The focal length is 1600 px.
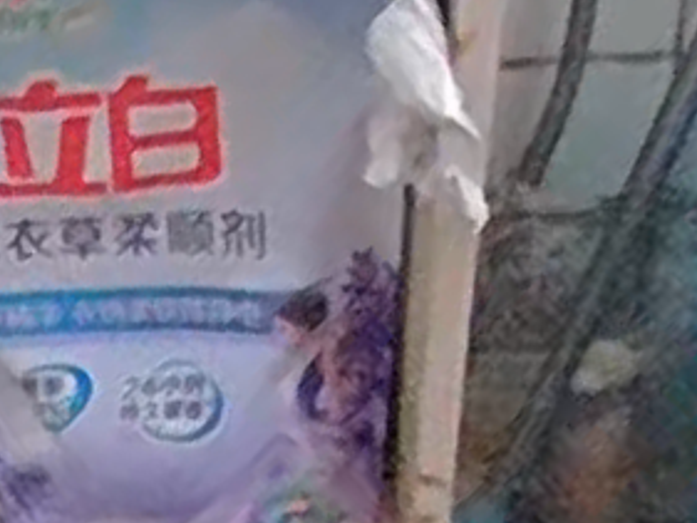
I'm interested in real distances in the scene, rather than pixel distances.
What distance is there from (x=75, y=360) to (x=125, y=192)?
0.200 ft

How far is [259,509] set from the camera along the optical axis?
1.806ft

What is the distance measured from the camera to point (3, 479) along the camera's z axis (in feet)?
1.843

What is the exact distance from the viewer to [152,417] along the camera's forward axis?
0.524m

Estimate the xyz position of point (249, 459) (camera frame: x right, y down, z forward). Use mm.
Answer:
(-33, 67, 536)

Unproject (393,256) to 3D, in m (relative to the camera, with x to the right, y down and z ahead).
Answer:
(0.014, -0.001, 0.522)

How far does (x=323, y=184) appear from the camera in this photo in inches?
20.58

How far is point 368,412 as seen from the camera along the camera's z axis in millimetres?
553

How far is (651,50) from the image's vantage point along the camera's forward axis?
0.930 meters

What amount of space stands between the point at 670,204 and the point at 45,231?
1.797 ft

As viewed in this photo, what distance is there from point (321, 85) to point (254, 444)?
12.1 centimetres

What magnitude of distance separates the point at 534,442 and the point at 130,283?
494mm

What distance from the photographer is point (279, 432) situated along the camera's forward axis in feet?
1.752

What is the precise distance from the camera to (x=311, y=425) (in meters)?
0.541

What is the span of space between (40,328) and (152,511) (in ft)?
0.265

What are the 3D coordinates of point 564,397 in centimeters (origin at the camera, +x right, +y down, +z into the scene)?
(12.3, 8.0, 95.1)

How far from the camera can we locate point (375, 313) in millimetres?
528
